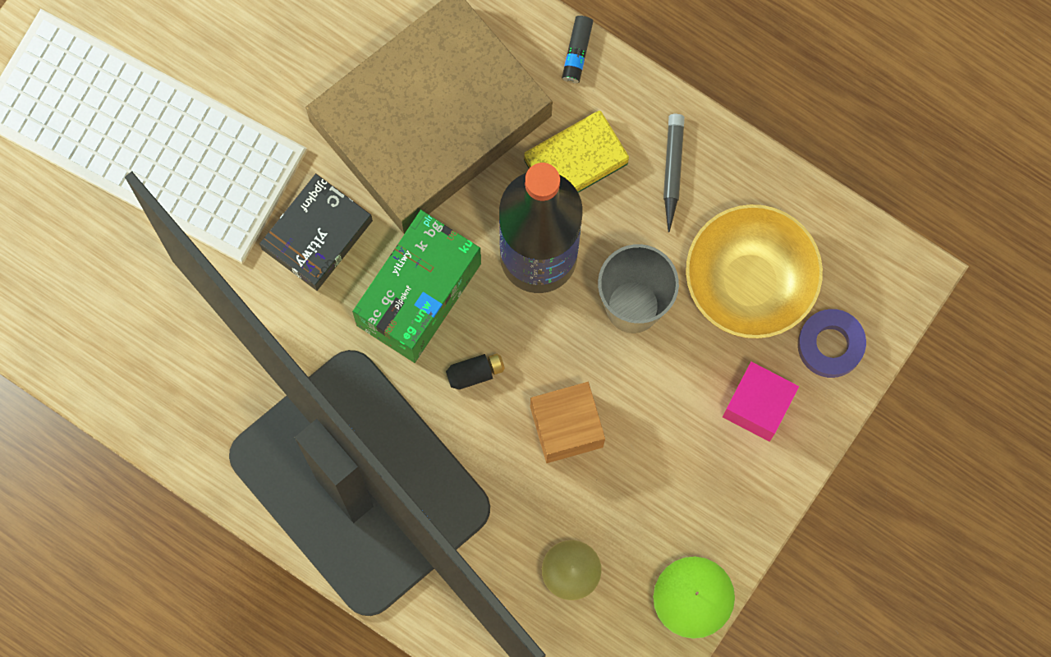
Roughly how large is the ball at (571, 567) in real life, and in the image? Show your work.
Real span ≈ 5.5 cm
Opposite edges: (571, 540), (571, 599)
Span in the image = 599 - 540 = 59 px
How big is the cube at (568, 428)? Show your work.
Real span ≈ 6.3 cm
Opposite edges: (558, 390), (576, 454)
Span in the image = sqrt((576 - 558)^2 + (454 - 390)^2) = 66 px
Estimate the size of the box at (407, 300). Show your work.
Real span ≈ 12.6 cm
Opposite edges: (381, 341), (454, 231)
Span in the image = sqrt((454 - 381)^2 + (341 - 231)^2) = 132 px
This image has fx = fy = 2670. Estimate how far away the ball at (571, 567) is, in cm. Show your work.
Depth = focal length * real span / span in the image = 2670 * 5.5 / 59 = 248.9 cm
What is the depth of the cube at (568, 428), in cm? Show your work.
Depth = focal length * real span / span in the image = 2670 * 6.3 / 66 = 254.9 cm
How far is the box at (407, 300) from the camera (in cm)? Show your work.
Depth = focal length * real span / span in the image = 2670 * 12.6 / 132 = 254.9 cm
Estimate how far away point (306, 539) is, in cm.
254.4
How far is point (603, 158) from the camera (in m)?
2.603
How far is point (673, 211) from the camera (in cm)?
260.8
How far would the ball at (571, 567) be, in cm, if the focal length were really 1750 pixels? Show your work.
Depth = focal length * real span / span in the image = 1750 * 5.5 / 59 = 163.1 cm
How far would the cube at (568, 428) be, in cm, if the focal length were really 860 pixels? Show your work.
Depth = focal length * real span / span in the image = 860 * 6.3 / 66 = 82.1 cm
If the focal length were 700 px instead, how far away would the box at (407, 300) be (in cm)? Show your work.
Depth = focal length * real span / span in the image = 700 * 12.6 / 132 = 66.8 cm
